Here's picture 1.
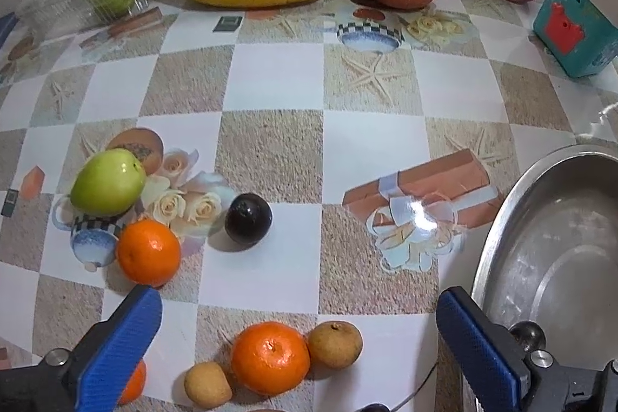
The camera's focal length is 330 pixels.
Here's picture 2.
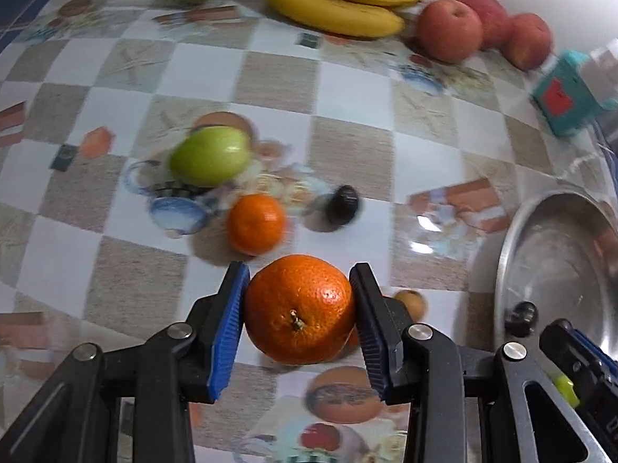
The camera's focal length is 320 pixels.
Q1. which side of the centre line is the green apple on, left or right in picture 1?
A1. left

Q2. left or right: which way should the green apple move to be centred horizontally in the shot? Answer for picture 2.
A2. right

